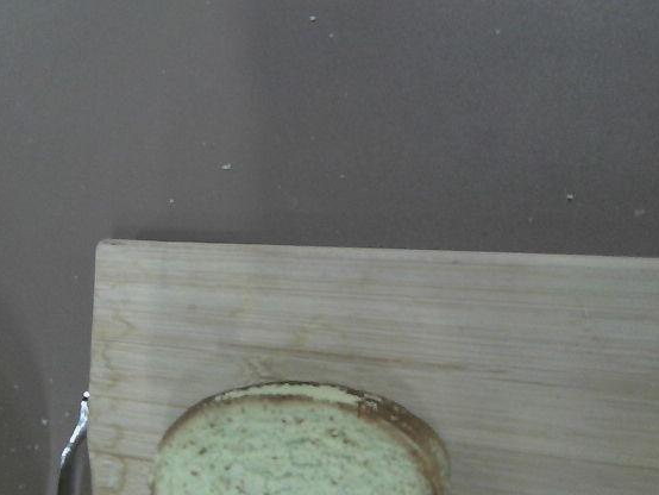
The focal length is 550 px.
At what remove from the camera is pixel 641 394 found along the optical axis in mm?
175

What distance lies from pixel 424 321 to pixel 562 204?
65 mm

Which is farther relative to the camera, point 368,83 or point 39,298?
point 39,298

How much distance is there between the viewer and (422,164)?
0.211 m

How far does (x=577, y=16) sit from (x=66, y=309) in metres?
0.244

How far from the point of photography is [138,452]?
0.218m

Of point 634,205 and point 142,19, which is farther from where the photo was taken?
point 142,19

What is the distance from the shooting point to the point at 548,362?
0.598 feet

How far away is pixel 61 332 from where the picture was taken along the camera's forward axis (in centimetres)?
25.1

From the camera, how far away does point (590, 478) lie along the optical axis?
0.178m

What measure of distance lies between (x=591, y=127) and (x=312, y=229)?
108 mm

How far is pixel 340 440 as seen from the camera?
0.179 m

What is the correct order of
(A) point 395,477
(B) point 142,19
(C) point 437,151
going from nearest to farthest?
1. (A) point 395,477
2. (C) point 437,151
3. (B) point 142,19

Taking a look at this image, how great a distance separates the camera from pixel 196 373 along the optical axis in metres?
0.213

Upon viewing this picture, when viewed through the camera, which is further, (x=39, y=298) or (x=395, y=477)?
(x=39, y=298)

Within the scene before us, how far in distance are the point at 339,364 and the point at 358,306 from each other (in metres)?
0.022

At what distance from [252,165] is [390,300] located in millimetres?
82

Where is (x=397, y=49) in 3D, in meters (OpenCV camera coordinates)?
(0.027, -0.077, 0.215)

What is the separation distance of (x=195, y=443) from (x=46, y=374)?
0.342 feet

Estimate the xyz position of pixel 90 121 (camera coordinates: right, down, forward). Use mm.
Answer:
(-110, -58, 251)

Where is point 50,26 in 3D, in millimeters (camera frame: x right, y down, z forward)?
(-133, -105, 260)

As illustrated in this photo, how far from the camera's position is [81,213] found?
25.0 cm

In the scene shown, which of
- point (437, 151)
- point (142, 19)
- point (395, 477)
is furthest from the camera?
point (142, 19)
